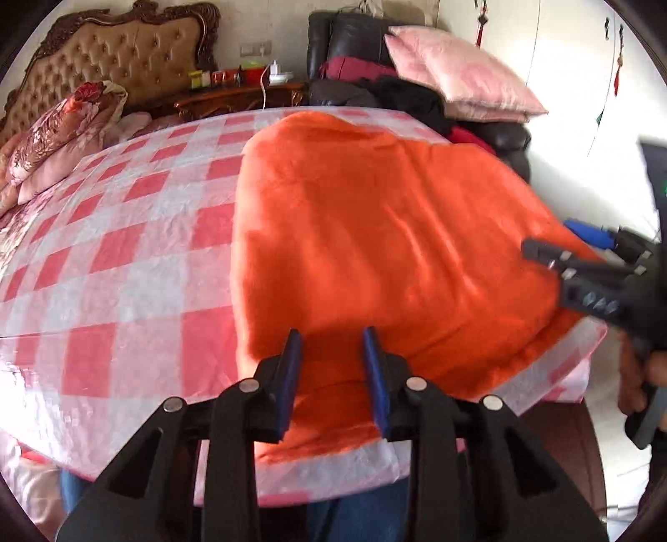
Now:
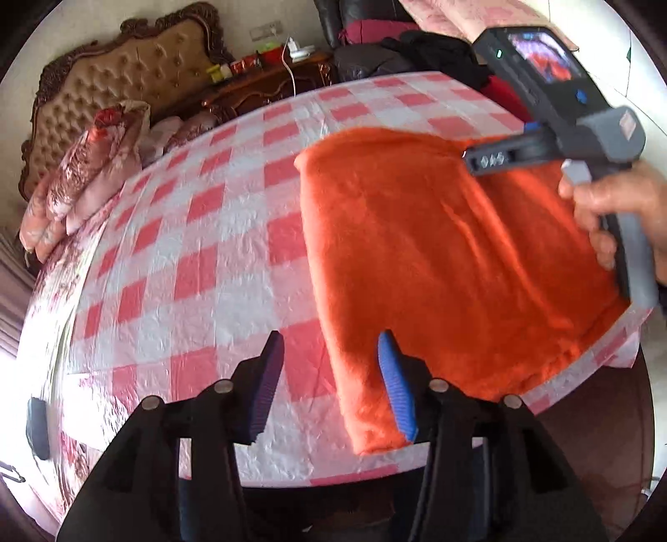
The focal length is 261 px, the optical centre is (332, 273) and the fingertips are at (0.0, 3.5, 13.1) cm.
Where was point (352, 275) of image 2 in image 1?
[276, 262]
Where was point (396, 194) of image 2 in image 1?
[337, 187]
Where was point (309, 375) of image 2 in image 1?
[207, 367]
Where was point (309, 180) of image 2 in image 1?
[248, 164]
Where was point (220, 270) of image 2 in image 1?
[140, 248]
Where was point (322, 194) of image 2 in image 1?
[258, 178]
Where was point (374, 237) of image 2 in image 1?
[306, 225]
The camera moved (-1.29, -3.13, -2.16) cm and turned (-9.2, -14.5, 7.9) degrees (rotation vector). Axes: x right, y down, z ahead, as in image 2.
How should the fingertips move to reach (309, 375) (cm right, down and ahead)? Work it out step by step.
Match in image 1: (207, 367)
Lens distortion: too large to triangulate
Depth ≈ 16.7 cm
Right of the camera ≈ -1.6 cm
Down from the camera ≈ 6.9 cm
Offset = (right, down, depth) - fingertips = (-1.6, 6.9, 16.7) - (0.0, 3.5, 13.1) = (-1.6, 3.4, 3.6) cm
Between the fingers? no
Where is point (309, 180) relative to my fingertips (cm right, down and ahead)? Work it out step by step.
Match in image 1: (248, 164)
Lens distortion: too large to triangulate
Depth ≈ 21.1 cm
Right of the camera ≈ -2.0 cm
Down from the camera ≈ -7.9 cm
Offset = (right, down, depth) - fingertips = (-2.0, -7.9, 21.1) - (0.0, 3.5, 13.1) = (-2.0, -11.4, 8.0) cm
Between the fingers? no
